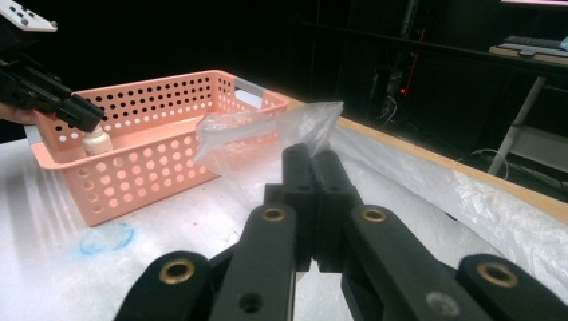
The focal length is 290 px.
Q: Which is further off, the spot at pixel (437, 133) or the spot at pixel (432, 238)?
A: The spot at pixel (437, 133), it's more distant.
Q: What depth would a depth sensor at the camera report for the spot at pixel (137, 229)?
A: The camera is 303 millimetres from the spot at pixel (137, 229).
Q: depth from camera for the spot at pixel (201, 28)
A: Estimated at 1131 millimetres.
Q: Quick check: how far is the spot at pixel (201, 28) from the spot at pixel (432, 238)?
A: The distance is about 1126 millimetres.
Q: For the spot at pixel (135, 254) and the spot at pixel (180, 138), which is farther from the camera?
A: The spot at pixel (180, 138) is further.
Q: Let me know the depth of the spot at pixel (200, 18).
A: Close to 1109 millimetres.
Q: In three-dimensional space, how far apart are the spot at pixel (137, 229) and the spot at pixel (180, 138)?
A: Roughly 106 millimetres in a straight line.
